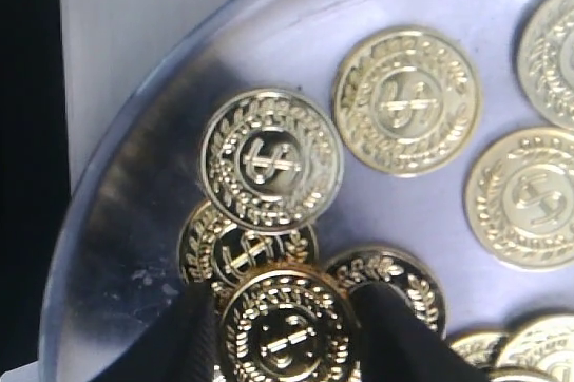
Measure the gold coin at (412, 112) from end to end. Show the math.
Physical size ≈ 3.5 cm
Opposite edges: (373, 34), (439, 167)
Apparent size = sqrt((439 - 373)^2 + (167 - 34)^2) = 148 px
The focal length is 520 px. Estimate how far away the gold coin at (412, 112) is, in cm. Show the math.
Distance from the camera = focal length * physical size / apparent size = 520 * 3.5 / 148 = 12.3 cm
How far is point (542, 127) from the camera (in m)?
0.123
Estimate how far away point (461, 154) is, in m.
0.125
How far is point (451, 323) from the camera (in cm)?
12.9
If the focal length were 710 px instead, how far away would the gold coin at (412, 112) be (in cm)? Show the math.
Distance from the camera = focal length * physical size / apparent size = 710 * 3.5 / 148 = 16.8 cm
